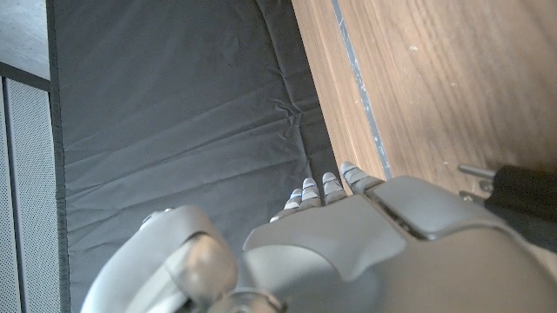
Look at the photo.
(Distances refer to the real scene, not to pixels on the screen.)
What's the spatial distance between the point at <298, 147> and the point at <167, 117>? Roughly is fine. 40 centimetres
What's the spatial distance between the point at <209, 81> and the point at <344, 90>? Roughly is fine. 42 centimetres
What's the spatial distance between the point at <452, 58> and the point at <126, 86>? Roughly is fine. 78 centimetres
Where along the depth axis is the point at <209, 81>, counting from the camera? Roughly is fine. 57 centimetres
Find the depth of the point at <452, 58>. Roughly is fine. 12 centimetres
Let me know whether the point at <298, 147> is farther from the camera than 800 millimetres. nope
